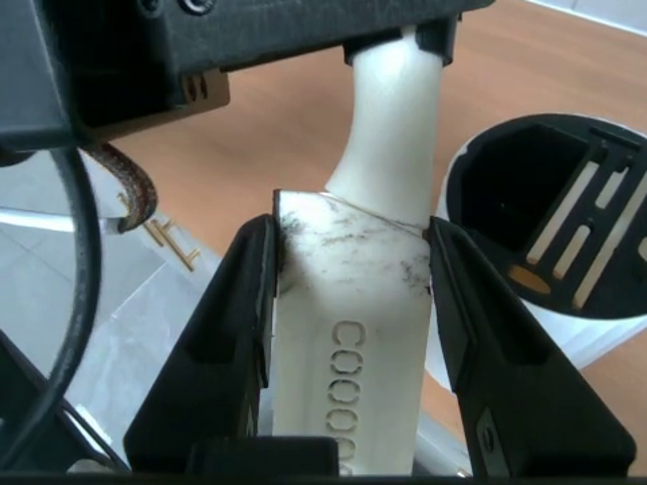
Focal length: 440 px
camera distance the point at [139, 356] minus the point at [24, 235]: 0.29 m
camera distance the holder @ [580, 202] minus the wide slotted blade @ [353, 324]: 0.12 m
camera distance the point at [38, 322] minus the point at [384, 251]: 0.99 m
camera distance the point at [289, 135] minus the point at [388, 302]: 0.45 m
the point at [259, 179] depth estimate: 0.55 m
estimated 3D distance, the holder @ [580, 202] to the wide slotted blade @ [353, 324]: 0.19 m
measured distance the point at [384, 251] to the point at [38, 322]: 1.26 m
